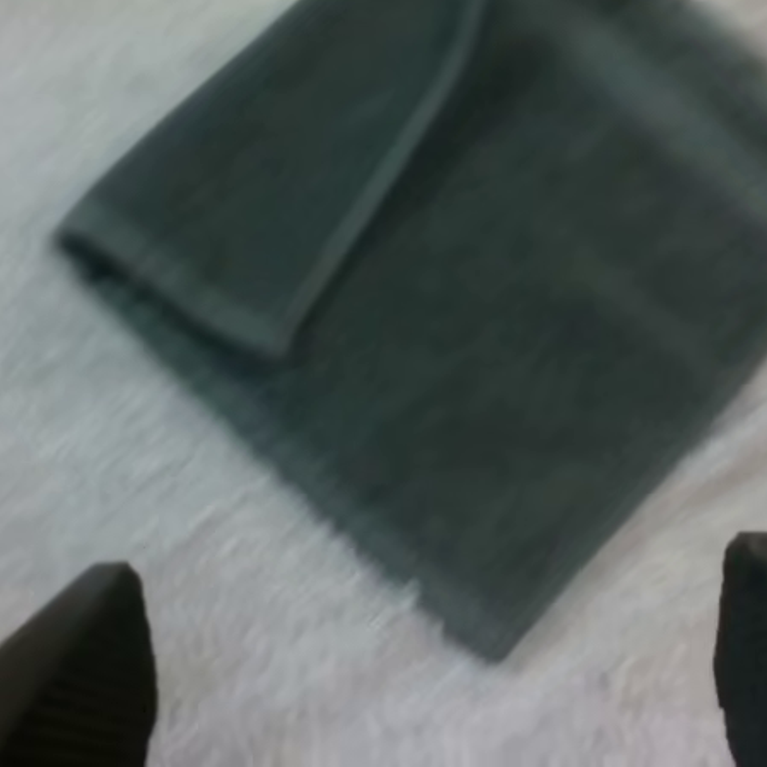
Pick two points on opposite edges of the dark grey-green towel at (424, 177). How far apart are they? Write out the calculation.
Physical size: about 19.9 cm
Endpoints: (269, 30), (697, 436)
Size in pixels = sqrt((697 - 269)^2 + (436 - 30)^2) = 590 px
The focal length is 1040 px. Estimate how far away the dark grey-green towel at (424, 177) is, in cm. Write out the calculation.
Distance from the camera = focal length * physical size / size in pixels = 1040 * 19.9 / 590 = 35.1 cm
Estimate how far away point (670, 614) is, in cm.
32.1
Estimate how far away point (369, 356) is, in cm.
32.4
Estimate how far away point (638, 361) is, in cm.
34.8
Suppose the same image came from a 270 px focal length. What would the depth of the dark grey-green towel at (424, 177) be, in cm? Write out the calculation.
Distance from the camera = focal length * physical size / size in pixels = 270 * 19.9 / 590 = 9.1 cm
